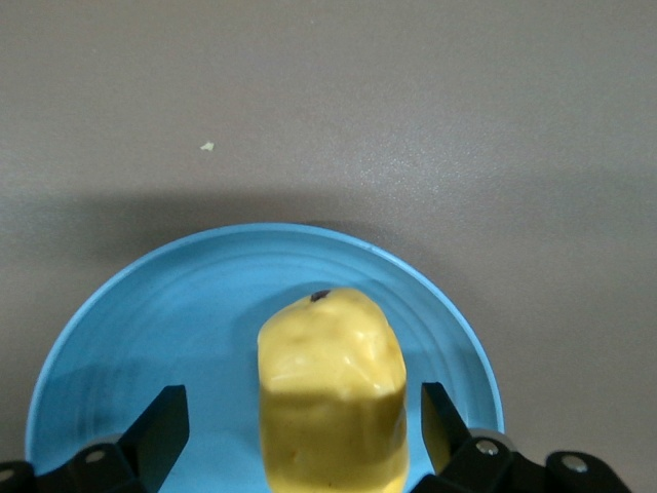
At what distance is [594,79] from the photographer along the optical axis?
179 mm

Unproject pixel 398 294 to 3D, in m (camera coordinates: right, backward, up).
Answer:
(0.029, -0.173, -0.020)

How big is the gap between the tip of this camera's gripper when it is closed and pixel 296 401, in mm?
29

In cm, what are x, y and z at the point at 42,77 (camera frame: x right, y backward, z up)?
(-12.2, -16.7, 7.2)

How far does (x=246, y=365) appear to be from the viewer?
7.09 inches

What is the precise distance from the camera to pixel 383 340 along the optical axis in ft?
0.468

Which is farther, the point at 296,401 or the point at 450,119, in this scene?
the point at 450,119

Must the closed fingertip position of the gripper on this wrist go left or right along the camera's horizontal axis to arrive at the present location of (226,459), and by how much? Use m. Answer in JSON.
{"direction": "left", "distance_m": 0.038}

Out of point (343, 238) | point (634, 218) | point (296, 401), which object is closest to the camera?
point (296, 401)

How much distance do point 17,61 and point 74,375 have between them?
13.4 cm

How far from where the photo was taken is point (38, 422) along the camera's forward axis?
160 mm

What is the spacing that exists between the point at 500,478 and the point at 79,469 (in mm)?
104

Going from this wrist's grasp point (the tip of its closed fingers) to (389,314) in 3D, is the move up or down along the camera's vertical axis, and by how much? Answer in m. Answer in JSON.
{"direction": "up", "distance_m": 0.030}

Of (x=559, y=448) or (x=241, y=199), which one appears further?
(x=559, y=448)

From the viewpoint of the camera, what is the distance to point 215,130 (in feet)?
0.568

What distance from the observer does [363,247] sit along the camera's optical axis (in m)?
0.165

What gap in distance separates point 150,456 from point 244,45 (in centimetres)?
16.0

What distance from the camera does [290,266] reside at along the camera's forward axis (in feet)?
0.567

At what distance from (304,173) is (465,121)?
7.6cm

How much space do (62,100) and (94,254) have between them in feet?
0.221

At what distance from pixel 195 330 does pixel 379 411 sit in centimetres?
8.9

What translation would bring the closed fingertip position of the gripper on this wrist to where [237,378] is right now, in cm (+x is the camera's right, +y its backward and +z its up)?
(-3.2, -1.7, 0.0)

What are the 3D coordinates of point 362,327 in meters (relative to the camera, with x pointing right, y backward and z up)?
(0.011, -0.141, -0.028)

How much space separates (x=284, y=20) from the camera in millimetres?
169

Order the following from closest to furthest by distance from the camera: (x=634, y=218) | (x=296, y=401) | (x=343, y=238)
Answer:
(x=296, y=401) < (x=343, y=238) < (x=634, y=218)

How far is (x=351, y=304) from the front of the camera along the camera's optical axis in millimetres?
147
